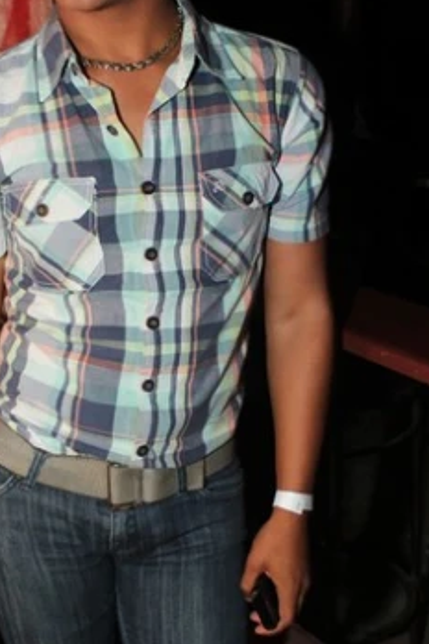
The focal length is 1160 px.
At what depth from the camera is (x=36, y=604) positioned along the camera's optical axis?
1.68m

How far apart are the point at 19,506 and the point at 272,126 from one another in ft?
2.12

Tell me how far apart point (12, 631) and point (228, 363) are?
53 cm

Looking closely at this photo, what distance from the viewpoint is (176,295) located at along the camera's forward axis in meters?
1.59

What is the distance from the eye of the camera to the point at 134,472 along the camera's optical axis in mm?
1632

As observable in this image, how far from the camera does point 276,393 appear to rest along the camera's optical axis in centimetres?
181

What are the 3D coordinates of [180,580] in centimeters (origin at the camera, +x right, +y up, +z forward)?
(-5, -39, 171)

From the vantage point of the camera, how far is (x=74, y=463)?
1622 millimetres

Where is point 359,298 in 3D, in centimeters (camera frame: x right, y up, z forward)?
(32, 5, 259)

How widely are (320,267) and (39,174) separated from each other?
0.47 metres

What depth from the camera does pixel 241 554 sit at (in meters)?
1.80

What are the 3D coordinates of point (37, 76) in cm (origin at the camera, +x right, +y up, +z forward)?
(-24, 33, 157)

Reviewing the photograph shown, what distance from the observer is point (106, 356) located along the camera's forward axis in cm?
160

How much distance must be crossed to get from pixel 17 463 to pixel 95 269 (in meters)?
0.31

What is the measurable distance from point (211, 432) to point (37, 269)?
36cm

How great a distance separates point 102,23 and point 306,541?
848 mm

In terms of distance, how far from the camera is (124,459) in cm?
162

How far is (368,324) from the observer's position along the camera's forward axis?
2.39 meters
